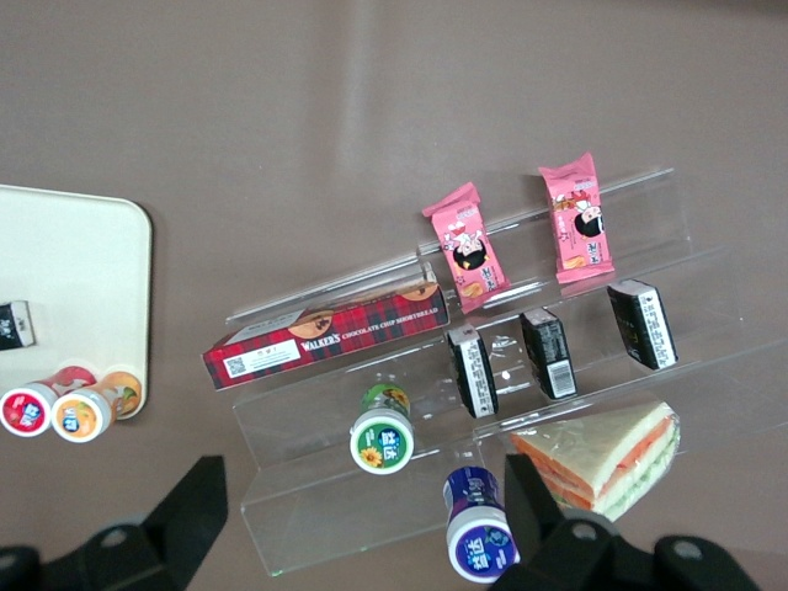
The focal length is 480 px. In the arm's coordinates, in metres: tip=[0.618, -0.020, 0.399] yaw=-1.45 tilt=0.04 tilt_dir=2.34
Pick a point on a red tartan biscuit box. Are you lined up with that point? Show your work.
Red tartan biscuit box: pixel (297, 339)
Where the gripper would land: (400, 305)
Error right in the image ≈ -0.098 m
Error up in the image ≈ -0.031 m
Image right, in the arm's axes = (cos(yaw), sin(yaw)) = (cos(-1.45), sin(-1.45)) = (0.121, -0.993)
Image up, in the arm's axes = (-sin(yaw), cos(yaw)) = (0.993, 0.121)
Move = error right * image right + error up * image up = -0.098 * (0.121, -0.993) + (-0.031) * (0.993, 0.121) = (-0.043, 0.094) m
Goal = tip + move = (0.618, -0.020) + (-0.043, 0.094) = (0.575, 0.074) m
Length of the move = sqrt((-0.043)^2 + 0.094^2) = 0.103 m
Lined up (within 0.02 m)? 0.103 >= 0.02, so no
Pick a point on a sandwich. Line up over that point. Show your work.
Sandwich: pixel (597, 462)
Where the gripper would land: (400, 305)
Error right in the image ≈ 0.143 m
Error up in the image ≈ -0.093 m
Image right, in the arm's axes = (cos(yaw), sin(yaw)) = (cos(-1.45), sin(-1.45)) = (0.121, -0.993)
Image up, in the arm's axes = (-sin(yaw), cos(yaw)) = (0.993, 0.121)
Move = error right * image right + error up * image up = 0.143 * (0.121, -0.993) + (-0.093) * (0.993, 0.121) = (-0.075, -0.153) m
Goal = tip + move = (0.618, -0.020) + (-0.075, -0.153) = (0.543, -0.173) m
Length of the move = sqrt((-0.075)^2 + (-0.153)^2) = 0.170 m
Lined up to begin with (within 0.02 m)? 0.170 >= 0.02, so no
